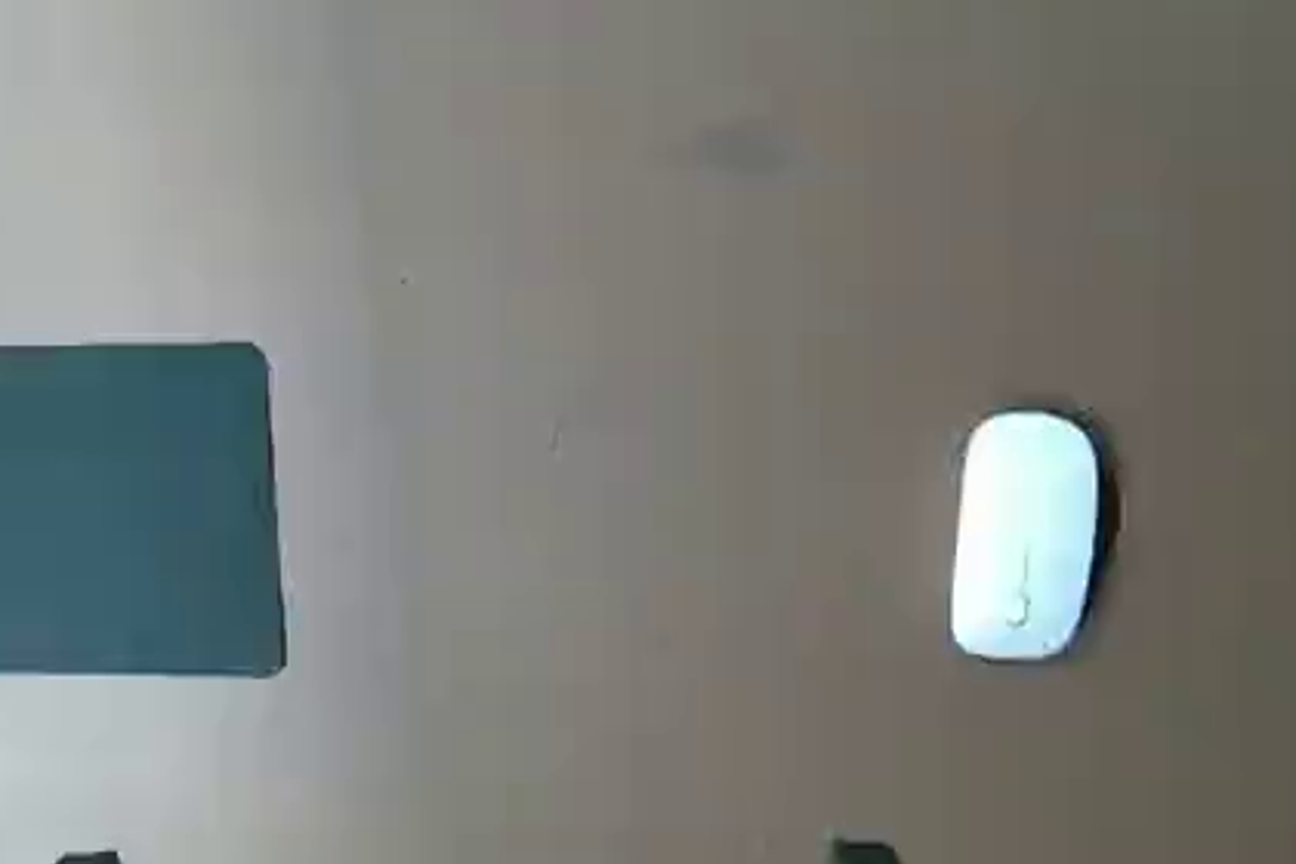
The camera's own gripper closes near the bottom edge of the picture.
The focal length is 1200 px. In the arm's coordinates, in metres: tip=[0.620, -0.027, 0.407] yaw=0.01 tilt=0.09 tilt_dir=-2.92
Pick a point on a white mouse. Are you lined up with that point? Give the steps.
White mouse: at (1026, 547)
Where the gripper would land: (618, 438)
Error right in the image ≈ 0.179 m
Error up in the image ≈ -0.045 m
Image right, in the arm's axes = (cos(yaw), sin(yaw)) = (cos(0.01), sin(0.01)) = (1.000, 0.010)
Image up, in the arm's axes = (-sin(yaw), cos(yaw)) = (-0.010, 1.000)
Move = error right · image right + error up · image up = 0.179 · (1.000, 0.010) + (-0.045) · (-0.010, 1.000) = (0.179, -0.043) m
Goal = tip + move = (0.620, -0.027) + (0.179, -0.043) = (0.799, -0.070) m
Length of the move = √(0.179² + (-0.043)²) = 0.184 m
Lined up (within 0.02 m)? 0.184 ≥ 0.02, so no
